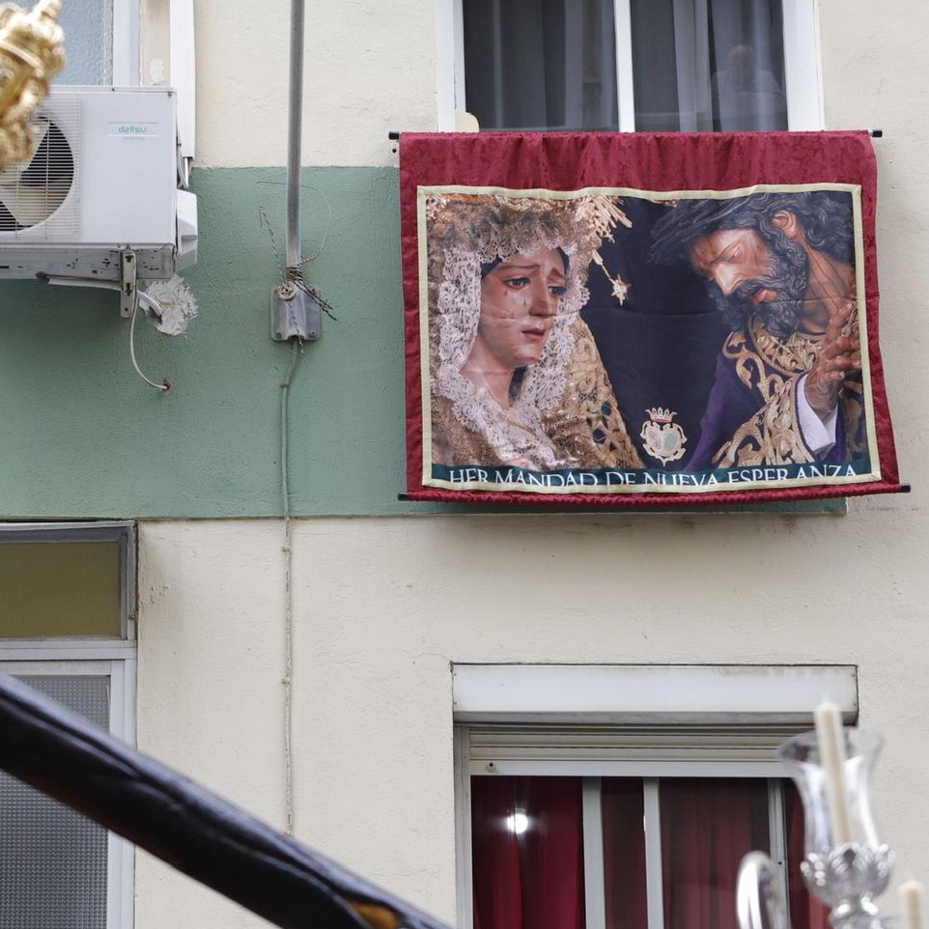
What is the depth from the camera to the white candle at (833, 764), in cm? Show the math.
Edges: (824, 701), (845, 844)
True size parallel to the image plane ≈ 19.9 cm
Apparent size = √((845 − 824)² + (844 − 701)²) = 145 px
Focal length ≈ 2240 px
Depth = focal length × true size / apparent size = 2240 × 19.9 / 145 = 307.4 cm
